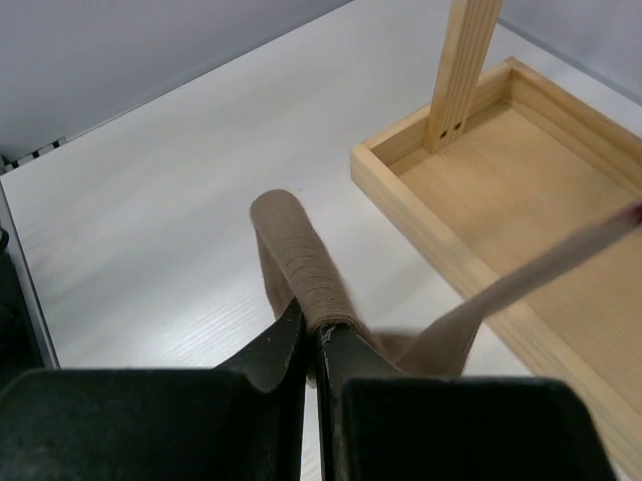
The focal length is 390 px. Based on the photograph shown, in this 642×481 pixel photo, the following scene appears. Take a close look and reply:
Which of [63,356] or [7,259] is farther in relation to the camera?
[7,259]

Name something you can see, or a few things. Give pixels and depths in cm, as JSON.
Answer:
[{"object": "plain tan sock", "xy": [301, 261], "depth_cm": 14.5}]

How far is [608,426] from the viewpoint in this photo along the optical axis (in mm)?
283

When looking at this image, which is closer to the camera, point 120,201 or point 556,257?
point 556,257

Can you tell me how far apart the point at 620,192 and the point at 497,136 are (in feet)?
0.46

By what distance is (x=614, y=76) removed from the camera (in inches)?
20.10

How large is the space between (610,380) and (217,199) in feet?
1.38

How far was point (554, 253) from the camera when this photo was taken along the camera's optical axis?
0.38 m

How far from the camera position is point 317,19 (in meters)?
0.62

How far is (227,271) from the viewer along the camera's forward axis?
1.347ft

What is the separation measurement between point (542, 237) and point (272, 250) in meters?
0.34

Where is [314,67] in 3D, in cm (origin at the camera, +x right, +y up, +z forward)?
(-0.9, 25.3, 56.2)

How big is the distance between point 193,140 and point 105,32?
0.20m

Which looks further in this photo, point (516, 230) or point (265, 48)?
point (265, 48)

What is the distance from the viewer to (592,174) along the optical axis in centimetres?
42.4

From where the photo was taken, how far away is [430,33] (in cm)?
57.9

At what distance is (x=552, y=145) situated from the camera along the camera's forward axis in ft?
1.47

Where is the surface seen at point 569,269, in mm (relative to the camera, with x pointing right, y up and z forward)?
(236, -24, 369)
